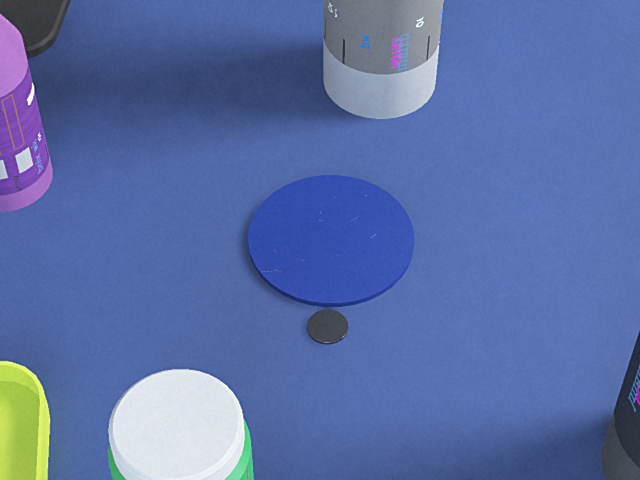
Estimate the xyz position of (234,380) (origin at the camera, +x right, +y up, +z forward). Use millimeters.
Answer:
(-48, -79, 736)

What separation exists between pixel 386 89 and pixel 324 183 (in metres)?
0.076

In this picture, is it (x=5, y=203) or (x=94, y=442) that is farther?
(x=5, y=203)

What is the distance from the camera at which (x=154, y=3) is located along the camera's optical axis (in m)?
0.940

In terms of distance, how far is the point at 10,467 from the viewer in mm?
697

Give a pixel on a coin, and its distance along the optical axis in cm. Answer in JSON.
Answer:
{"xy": [327, 327], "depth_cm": 75.7}

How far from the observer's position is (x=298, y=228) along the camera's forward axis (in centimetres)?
80.1

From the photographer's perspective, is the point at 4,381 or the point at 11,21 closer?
the point at 4,381

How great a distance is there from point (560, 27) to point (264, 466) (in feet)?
1.321

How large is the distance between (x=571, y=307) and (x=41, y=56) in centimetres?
40.1

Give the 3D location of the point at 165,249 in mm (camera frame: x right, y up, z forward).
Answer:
(-94, -6, 796)

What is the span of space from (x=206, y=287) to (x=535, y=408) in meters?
0.204

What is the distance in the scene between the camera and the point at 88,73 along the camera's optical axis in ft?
2.932

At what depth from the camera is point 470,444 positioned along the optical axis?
710 mm

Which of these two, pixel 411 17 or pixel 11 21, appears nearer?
pixel 411 17

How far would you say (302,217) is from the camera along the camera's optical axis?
80.7 cm

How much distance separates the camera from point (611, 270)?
0.786 meters

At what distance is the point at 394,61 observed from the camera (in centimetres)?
82.8
